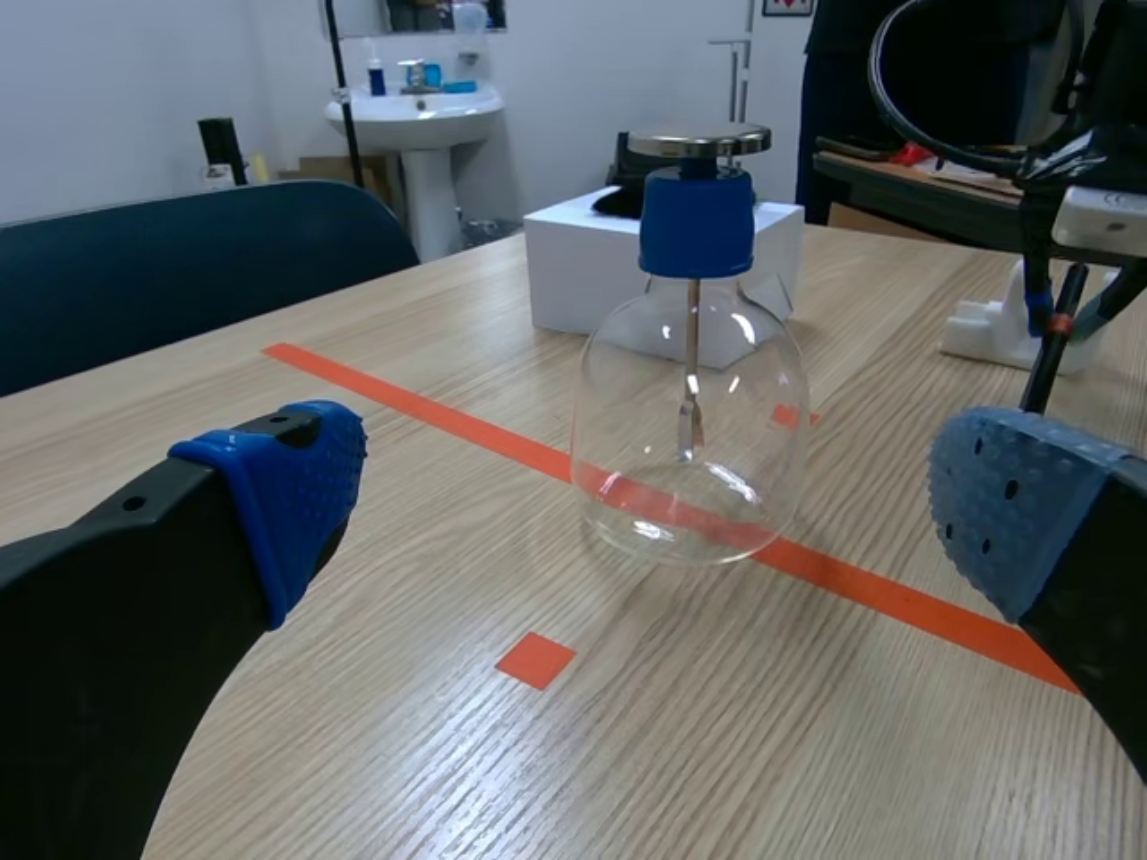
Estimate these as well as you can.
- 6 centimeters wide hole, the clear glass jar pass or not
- no
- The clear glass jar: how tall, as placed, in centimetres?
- about 10.0 centimeters
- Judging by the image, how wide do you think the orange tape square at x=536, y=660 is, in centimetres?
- about 1.9 centimeters
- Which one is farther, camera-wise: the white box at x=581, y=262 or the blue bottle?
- the blue bottle
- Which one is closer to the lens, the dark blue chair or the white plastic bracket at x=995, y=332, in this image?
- the white plastic bracket
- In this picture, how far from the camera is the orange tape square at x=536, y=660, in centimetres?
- about 23.3 centimeters
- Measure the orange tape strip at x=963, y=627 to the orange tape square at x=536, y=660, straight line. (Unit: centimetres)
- about 14.8 centimeters
